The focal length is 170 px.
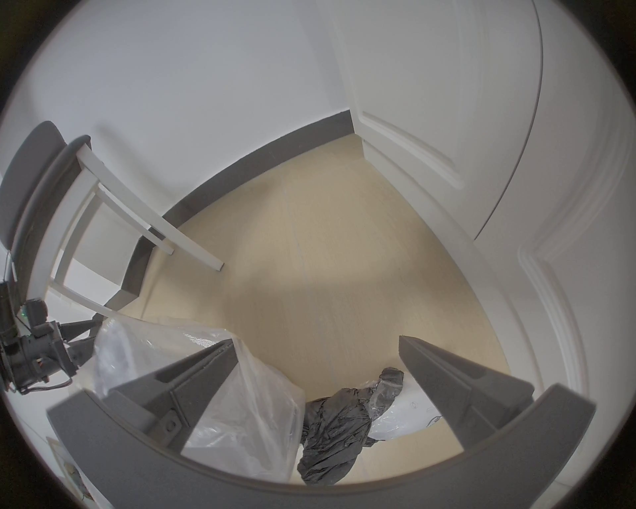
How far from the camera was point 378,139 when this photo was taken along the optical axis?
0.306m

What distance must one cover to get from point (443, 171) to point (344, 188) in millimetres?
274

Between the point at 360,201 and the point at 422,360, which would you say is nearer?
the point at 422,360

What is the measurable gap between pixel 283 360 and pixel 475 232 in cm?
35.1

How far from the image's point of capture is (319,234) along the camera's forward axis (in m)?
0.378

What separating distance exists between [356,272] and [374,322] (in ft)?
0.310

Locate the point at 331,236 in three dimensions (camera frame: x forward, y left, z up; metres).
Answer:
(0.366, -0.028, 0.040)

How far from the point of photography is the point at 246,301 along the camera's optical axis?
351mm

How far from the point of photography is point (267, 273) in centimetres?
37.1

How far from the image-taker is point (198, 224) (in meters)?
0.602

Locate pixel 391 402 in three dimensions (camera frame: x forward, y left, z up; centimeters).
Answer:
(14.4, -8.1, -16.3)

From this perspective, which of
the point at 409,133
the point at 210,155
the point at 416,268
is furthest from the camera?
the point at 210,155

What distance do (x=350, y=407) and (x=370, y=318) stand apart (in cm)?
13.9

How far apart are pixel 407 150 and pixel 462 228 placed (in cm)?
15.0

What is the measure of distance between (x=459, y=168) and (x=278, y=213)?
414 millimetres

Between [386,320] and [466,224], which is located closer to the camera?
[466,224]

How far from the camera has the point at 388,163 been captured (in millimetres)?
348

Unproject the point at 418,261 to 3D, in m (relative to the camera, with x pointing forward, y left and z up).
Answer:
(0.280, -0.180, -0.012)

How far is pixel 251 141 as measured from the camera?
0.510 metres

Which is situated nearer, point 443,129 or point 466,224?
point 443,129

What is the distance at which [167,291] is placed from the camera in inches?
18.48

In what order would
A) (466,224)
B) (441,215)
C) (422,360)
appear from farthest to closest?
(441,215) > (466,224) > (422,360)

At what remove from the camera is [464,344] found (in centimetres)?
19.2
